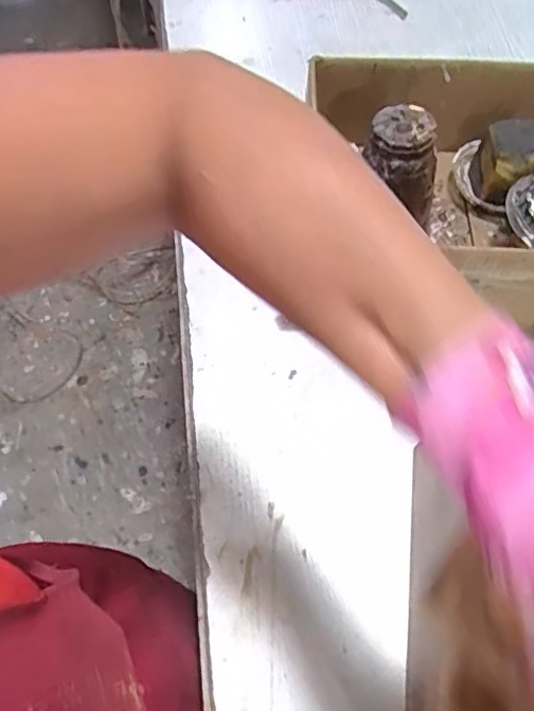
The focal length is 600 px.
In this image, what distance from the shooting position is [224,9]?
83.1 centimetres

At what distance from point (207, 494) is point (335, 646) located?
0.16 metres

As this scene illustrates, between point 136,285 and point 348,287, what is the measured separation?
4.807ft

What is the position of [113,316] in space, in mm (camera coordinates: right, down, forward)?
(-408, -105, 1611)

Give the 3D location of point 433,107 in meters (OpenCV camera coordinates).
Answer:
(0.187, -0.278, 0.661)

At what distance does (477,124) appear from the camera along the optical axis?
0.68m

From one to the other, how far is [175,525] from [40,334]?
619 millimetres

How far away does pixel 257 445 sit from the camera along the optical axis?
0.55 metres

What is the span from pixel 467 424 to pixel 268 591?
0.36 meters

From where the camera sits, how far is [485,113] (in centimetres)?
66.8

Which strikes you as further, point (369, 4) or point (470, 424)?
point (369, 4)

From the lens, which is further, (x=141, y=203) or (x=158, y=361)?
(x=158, y=361)

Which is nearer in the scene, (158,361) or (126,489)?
(126,489)

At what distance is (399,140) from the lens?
50.5cm

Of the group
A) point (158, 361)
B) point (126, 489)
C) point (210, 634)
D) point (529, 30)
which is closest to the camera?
point (210, 634)

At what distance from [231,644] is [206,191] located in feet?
1.24

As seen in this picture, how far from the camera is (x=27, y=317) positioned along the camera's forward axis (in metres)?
1.60

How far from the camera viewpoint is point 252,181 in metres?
0.23

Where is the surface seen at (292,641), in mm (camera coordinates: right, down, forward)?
(21, 225, 479)

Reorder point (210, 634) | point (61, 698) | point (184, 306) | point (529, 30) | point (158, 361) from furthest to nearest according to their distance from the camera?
point (158, 361) → point (529, 30) → point (184, 306) → point (210, 634) → point (61, 698)

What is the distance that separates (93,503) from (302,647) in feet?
3.43

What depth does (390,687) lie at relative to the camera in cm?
46.8

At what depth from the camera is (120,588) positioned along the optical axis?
0.51 m
